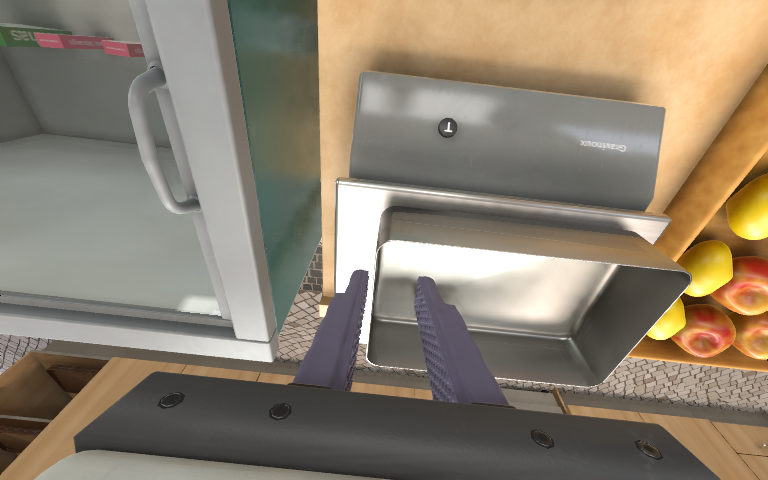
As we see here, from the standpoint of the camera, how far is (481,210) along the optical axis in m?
0.273

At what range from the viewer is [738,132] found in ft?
0.994

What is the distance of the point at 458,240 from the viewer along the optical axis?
226mm

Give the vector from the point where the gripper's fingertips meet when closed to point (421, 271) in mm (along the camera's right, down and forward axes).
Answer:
(35, -1, 109)

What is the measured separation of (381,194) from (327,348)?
18.3 centimetres

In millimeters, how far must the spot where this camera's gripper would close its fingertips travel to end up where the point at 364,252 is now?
106

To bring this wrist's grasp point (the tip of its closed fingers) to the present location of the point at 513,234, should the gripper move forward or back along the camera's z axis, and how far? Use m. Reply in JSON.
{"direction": "forward", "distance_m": 0.038}

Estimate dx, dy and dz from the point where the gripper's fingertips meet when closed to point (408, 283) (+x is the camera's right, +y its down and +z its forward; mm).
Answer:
(22, 14, 119)

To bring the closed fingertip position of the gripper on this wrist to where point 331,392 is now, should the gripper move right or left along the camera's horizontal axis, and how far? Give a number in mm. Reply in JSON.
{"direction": "left", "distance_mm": 18}

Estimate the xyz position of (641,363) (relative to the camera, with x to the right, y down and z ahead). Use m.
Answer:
(1.548, 0.742, 1.732)

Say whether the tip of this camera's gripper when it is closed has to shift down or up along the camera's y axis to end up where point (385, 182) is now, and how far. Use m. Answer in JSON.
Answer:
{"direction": "up", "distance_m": 0.089}

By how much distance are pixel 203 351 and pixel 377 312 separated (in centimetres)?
27.7

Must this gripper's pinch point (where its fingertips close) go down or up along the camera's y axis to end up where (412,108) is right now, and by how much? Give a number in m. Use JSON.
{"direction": "up", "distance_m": 0.160}

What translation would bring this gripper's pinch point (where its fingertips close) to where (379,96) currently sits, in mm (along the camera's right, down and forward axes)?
(-10, -171, 68)

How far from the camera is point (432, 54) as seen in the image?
296mm

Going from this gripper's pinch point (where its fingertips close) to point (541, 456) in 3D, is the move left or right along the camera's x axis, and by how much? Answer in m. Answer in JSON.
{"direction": "right", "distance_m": 0.027}

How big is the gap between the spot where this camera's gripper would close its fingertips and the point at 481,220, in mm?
111

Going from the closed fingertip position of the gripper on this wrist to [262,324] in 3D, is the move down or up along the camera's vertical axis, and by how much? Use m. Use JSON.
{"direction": "down", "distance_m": 0.078}

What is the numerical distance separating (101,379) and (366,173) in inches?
88.75

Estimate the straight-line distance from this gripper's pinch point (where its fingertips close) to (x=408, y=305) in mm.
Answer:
146
